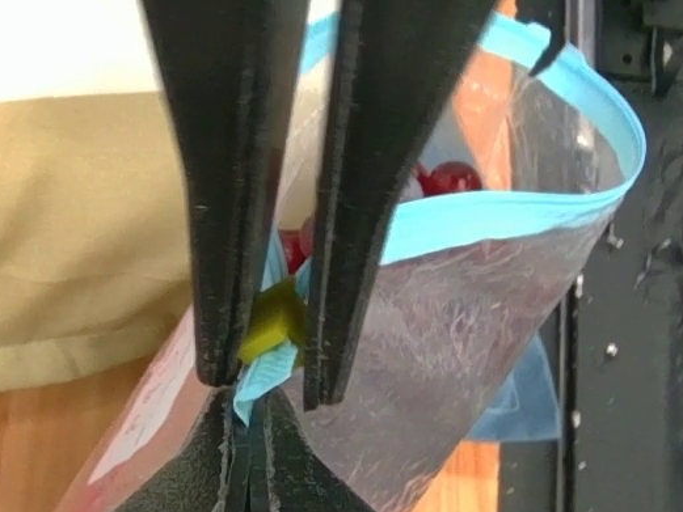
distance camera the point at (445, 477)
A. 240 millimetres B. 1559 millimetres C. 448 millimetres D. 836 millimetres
C
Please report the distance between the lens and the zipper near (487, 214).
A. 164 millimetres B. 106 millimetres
A
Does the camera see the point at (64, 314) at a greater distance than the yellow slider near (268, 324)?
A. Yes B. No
A
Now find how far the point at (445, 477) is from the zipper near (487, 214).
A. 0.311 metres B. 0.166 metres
A
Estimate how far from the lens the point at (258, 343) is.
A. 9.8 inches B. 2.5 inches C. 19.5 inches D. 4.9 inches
D
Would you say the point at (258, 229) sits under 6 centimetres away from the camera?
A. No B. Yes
A
